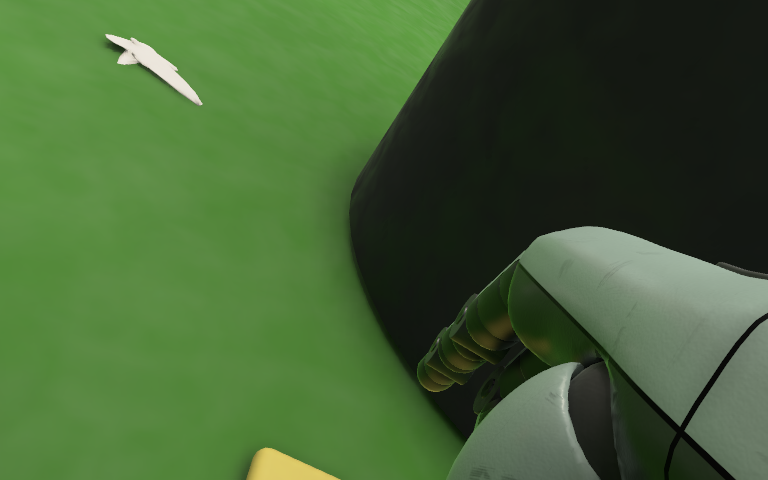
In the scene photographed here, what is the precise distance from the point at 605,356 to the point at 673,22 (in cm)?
26.7

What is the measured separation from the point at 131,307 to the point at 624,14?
31.1 centimetres

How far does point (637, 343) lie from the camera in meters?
0.079

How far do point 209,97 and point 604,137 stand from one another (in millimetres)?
368

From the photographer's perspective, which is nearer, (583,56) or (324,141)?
(583,56)

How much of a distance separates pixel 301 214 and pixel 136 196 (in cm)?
13.6

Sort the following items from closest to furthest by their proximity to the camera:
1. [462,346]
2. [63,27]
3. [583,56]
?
[462,346]
[583,56]
[63,27]

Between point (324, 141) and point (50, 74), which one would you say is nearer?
point (50, 74)

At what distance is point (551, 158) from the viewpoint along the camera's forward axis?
0.342 meters

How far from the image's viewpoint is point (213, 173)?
468 millimetres

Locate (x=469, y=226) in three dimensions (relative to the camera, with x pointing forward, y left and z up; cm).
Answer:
(38.4, -5.5, 0.9)

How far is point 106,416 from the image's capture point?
283 mm

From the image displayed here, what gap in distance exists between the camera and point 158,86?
514 mm

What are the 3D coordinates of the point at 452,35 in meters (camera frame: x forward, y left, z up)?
(0.472, -0.054, 0.162)

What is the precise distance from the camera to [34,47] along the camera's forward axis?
0.457m

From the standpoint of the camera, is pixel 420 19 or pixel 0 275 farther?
pixel 420 19

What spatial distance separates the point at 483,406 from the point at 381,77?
2.432 ft

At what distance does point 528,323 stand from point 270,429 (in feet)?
0.806

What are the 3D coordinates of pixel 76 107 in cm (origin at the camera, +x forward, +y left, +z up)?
(43.3, 22.3, 9.6)

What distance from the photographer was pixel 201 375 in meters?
0.328

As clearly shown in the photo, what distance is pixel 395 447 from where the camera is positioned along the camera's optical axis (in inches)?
14.50

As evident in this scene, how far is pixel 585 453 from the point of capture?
0.269ft

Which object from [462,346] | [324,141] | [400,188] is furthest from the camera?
[324,141]
